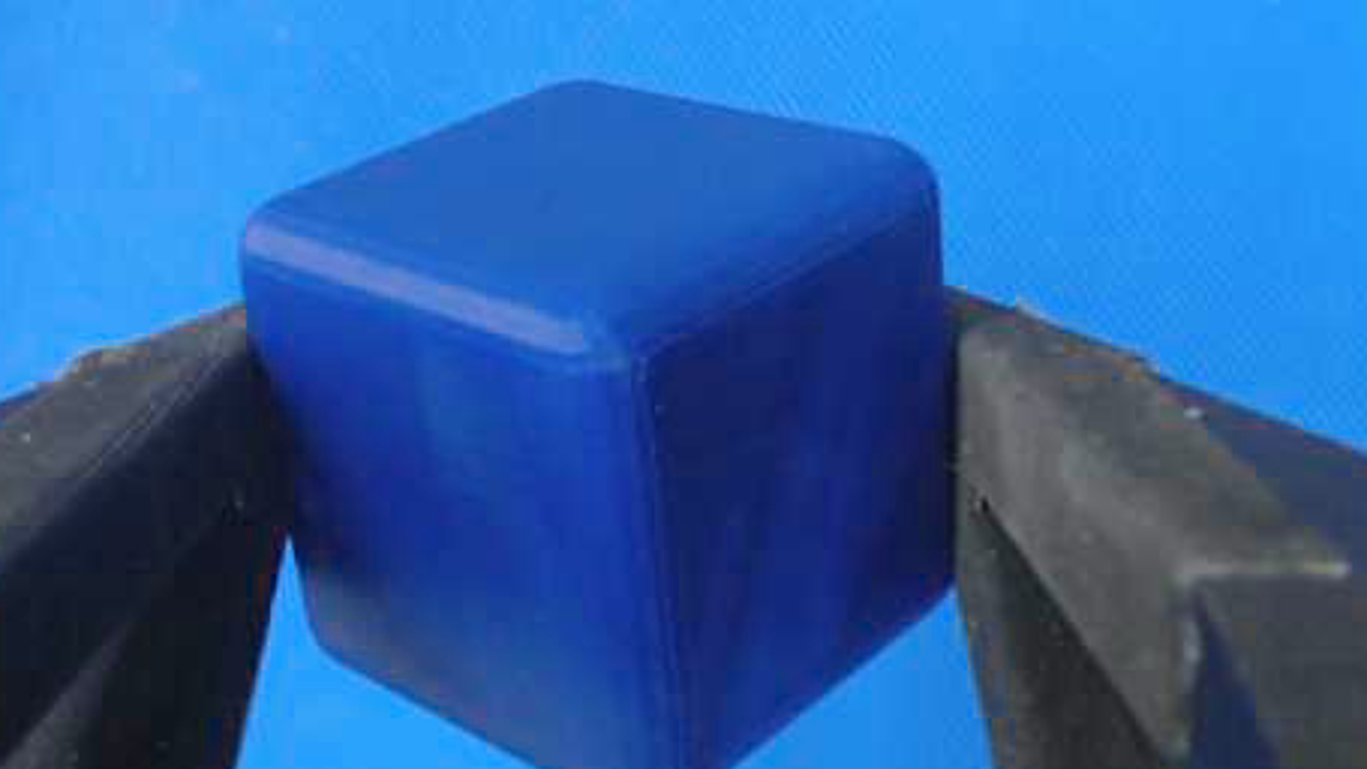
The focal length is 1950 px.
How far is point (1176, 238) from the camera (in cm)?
25.5
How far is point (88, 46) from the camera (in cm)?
25.0
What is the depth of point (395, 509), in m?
0.127
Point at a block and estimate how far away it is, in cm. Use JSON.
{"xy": [596, 419], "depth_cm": 10.9}
